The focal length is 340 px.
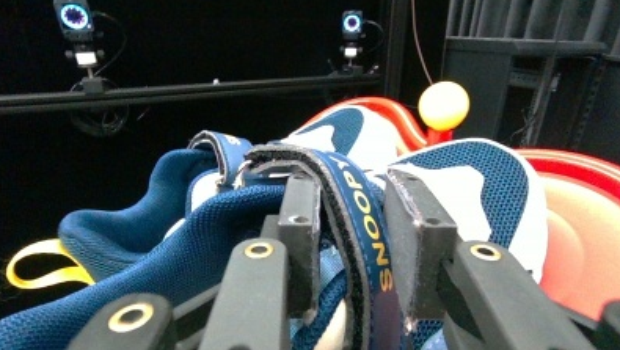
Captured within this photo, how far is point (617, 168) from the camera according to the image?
0.174 meters

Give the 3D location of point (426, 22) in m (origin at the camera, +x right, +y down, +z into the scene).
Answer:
(0.466, -0.611, 1.344)

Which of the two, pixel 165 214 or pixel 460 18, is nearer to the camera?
pixel 165 214

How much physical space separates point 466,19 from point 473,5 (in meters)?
0.086

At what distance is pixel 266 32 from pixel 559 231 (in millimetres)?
1137

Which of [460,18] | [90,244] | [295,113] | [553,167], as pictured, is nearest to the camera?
[90,244]

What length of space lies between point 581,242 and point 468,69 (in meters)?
1.261

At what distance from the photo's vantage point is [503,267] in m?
0.063

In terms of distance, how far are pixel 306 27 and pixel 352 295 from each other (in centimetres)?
125.9

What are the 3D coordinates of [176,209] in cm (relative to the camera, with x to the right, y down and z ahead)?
(-8.3, 2.2, 21.6)

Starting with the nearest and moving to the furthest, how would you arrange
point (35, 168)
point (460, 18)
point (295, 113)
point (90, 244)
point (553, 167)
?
1. point (90, 244)
2. point (553, 167)
3. point (35, 168)
4. point (295, 113)
5. point (460, 18)

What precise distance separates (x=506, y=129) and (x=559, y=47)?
0.472 metres

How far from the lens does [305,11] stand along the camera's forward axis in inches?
46.91

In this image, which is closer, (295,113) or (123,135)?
(123,135)

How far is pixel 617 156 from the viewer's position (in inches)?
51.48

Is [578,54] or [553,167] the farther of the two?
[578,54]

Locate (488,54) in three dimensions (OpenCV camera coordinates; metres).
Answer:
(0.630, -0.426, 1.175)

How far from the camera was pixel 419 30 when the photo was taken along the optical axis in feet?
4.409

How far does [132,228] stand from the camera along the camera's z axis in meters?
0.202

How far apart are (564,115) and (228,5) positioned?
150.7 cm

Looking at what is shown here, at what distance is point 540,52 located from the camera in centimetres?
116.2

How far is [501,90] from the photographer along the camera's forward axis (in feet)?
3.804

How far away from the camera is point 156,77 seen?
103.4 centimetres
